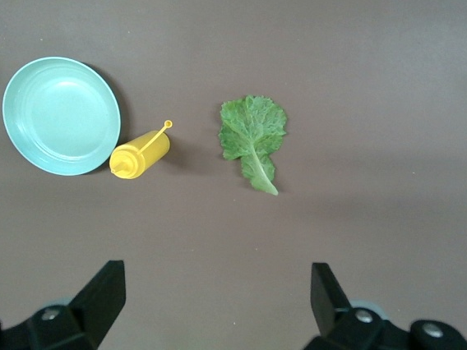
[INFO] range to the green lettuce leaf from gripper tips: 14.9 in.
[INFO] the yellow squeeze bottle left/right of gripper: Left.
[INFO] the yellow squeeze bottle distance to camera: 16.5 in.
[INFO] wrist cam up-down from the gripper's centerline to the yellow squeeze bottle: 1.1 in up.
